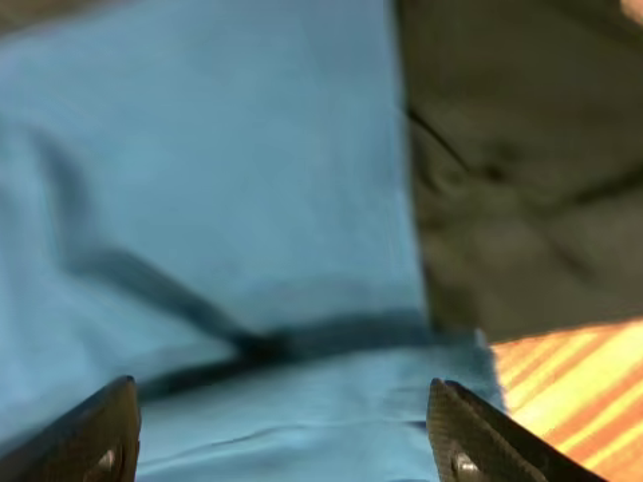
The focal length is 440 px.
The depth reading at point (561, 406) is 20.3 cm.
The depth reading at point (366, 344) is 20.1 cm.
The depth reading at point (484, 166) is 17.0 cm.
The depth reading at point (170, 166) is 21.4 cm.
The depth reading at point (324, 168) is 18.0 cm.
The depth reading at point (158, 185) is 21.8 cm.
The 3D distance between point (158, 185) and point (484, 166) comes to 15.3 cm.
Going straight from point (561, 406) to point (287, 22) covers 20.4 cm.
